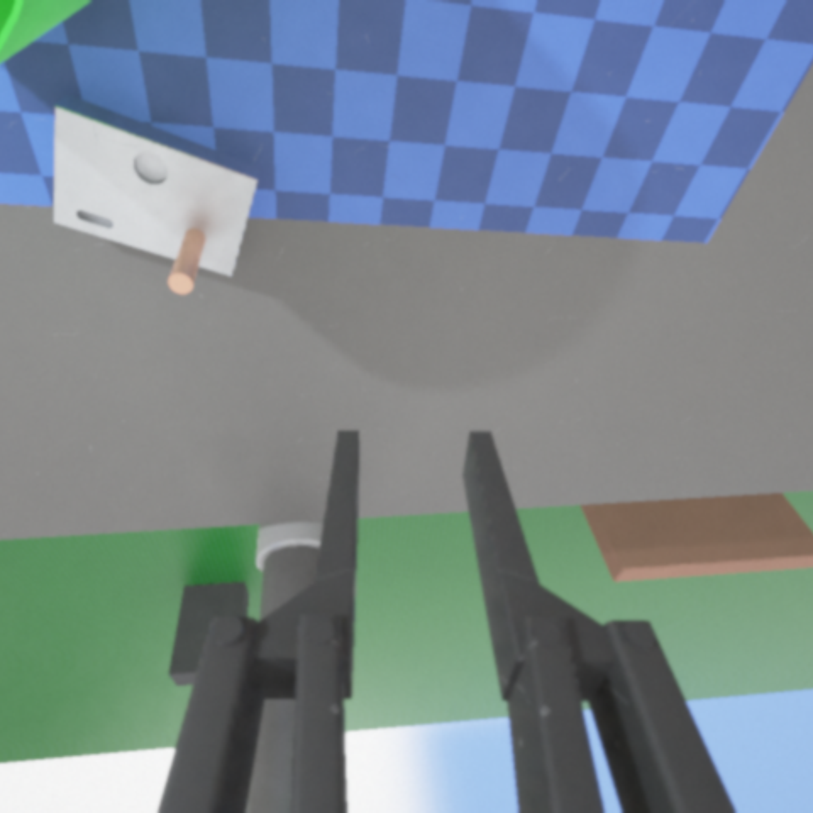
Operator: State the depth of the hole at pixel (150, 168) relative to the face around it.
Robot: about 0.2 inches
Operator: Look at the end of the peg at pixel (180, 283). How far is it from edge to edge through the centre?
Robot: about 0.5 inches
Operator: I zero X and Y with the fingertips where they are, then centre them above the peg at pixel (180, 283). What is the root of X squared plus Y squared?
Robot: about 4.0 inches
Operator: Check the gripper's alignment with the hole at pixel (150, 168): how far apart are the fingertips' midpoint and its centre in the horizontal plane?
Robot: about 4.2 inches
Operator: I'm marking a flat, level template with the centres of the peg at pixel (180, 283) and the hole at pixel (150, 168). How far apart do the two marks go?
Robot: about 1.6 inches
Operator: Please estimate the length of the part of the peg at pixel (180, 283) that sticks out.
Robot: about 1.9 inches
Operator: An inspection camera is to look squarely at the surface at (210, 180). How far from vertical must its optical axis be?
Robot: about 0°
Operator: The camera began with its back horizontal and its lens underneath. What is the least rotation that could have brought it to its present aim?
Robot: about 46°
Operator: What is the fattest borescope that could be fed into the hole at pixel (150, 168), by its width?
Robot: about 0.7 inches
